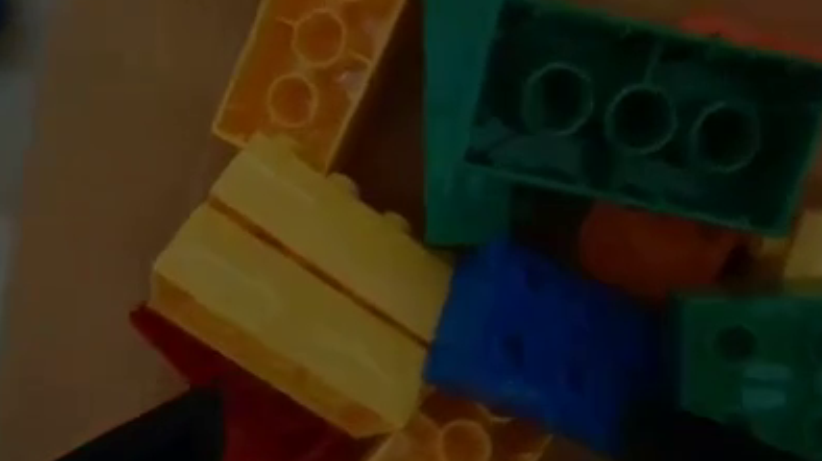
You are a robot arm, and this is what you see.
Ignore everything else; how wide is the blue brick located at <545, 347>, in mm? Approx. 33 mm
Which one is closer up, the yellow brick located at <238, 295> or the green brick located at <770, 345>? The green brick
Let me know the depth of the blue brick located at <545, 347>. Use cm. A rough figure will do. Approx. 15 cm
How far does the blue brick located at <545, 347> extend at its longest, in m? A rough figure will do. Approx. 0.05 m
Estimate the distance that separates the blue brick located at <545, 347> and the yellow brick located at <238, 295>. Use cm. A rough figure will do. Approx. 7 cm
